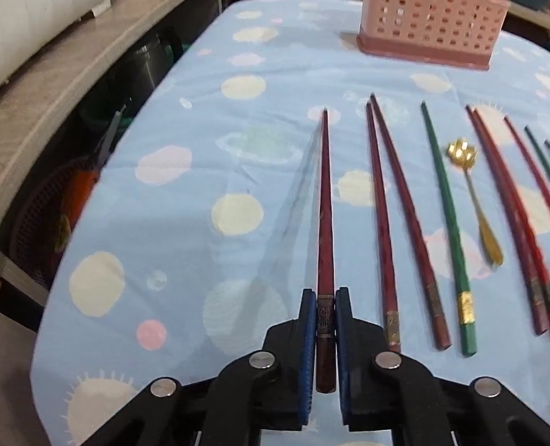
### How far off is the surface at (161, 310) from whoever took this picture (millimeters)? Just the number.
181

### Relative to the camera, is the pink perforated utensil basket at (432, 16) farther off than the surface at (278, 21)?
No

### what is distance between the small gold spoon at (474, 202) and the pink perforated utensil basket at (432, 16)
(Unit: millimeters) Just the number.
243

### Need depth of the table at (178, 209) from the camera. (Unit: millimeters) Just the number.
221

### Tell me if the surface at (331, 81) is farther away than the small gold spoon at (474, 202).
Yes

### Quick one: depth of the surface at (278, 280) (millimeters)? Just the number.
188

